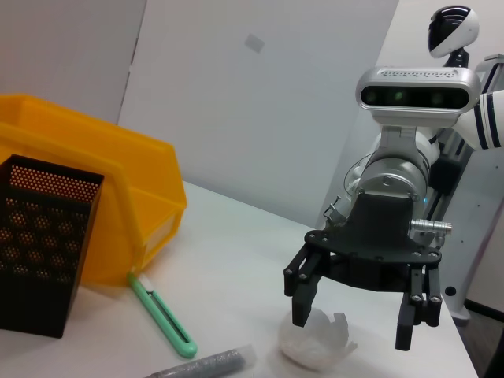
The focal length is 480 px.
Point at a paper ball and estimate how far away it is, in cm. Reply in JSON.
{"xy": [315, 341], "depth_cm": 42.5}
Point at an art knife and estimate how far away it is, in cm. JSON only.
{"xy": [161, 316], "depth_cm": 41.1}
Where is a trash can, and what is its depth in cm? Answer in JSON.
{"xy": [119, 190], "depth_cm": 40.4}
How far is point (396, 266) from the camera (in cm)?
35.8
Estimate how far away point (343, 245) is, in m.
0.38
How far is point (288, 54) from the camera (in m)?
0.81
